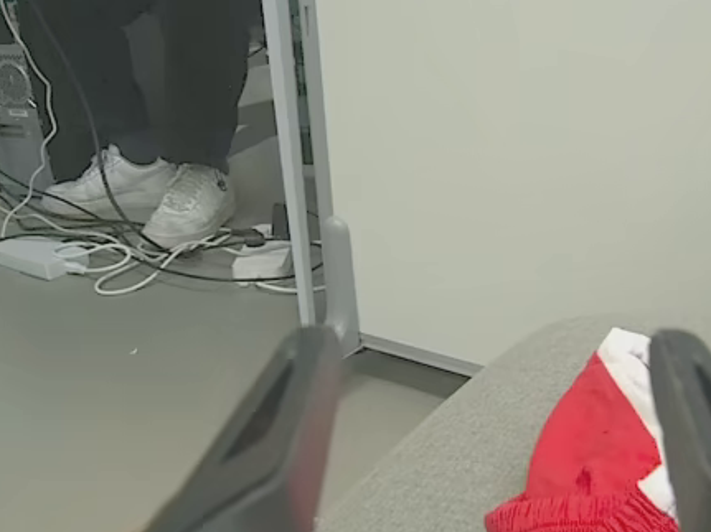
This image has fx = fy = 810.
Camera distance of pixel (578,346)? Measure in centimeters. 47.5 cm
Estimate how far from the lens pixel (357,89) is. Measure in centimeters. 99.9 cm
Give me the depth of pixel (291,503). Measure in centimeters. 8.2 cm
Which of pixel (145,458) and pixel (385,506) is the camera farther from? pixel (145,458)
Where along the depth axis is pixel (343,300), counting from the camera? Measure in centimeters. 114.8 cm
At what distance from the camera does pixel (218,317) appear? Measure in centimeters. 142.0 cm
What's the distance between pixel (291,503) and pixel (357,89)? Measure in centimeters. 94.8 cm
